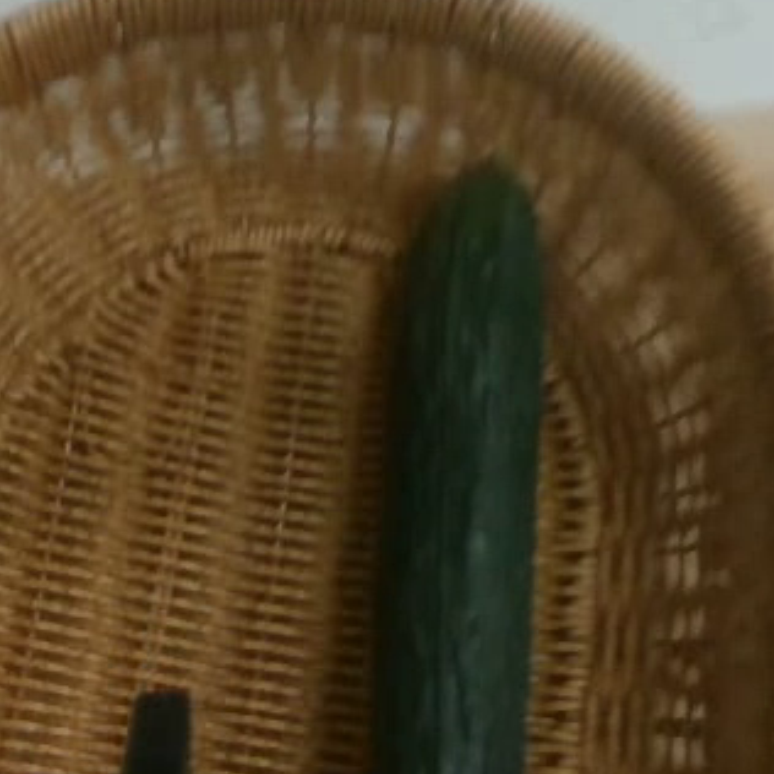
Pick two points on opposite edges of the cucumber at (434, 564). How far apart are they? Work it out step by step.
Real size ≈ 3.6 cm
Edge pixels: (380, 562), (534, 569)
Size in the image = √((534 − 380)² + (569 − 562)²) = 154 px
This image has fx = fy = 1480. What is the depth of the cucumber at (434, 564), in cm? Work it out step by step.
Depth = focal length × real size ÷ size in the image = 1480 × 3.6 ÷ 154 = 34.6 cm
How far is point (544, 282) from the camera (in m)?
0.390
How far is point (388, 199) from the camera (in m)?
0.403
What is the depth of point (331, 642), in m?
0.382
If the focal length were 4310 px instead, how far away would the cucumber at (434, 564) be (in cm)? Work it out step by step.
Depth = focal length × real size ÷ size in the image = 4310 × 3.6 ÷ 154 = 100.8 cm
